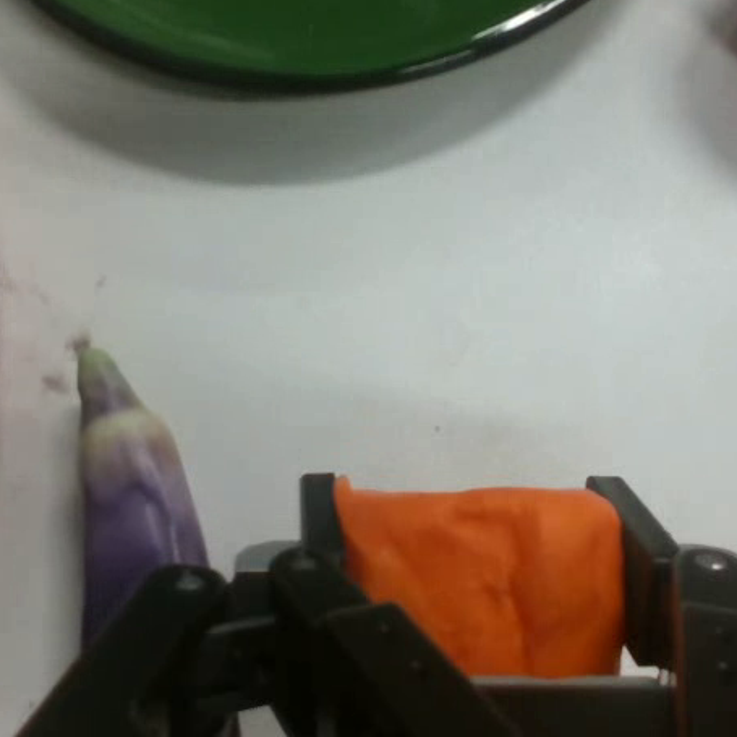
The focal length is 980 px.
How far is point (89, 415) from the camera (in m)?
0.23
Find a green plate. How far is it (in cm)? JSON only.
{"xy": [266, 23], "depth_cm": 27.5}
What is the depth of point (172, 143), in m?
0.27
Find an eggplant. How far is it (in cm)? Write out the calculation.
Location: (141, 517)
Edges: (84, 496), (190, 495)
Size in pixels = √((190 - 84)² + (496 - 495)²) = 106 px
Real size ≈ 2.4 cm
Distance from the camera = focal length × real size / size in pixels = 980 × 2.4 / 106 = 22.2 cm
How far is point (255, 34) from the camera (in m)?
0.27
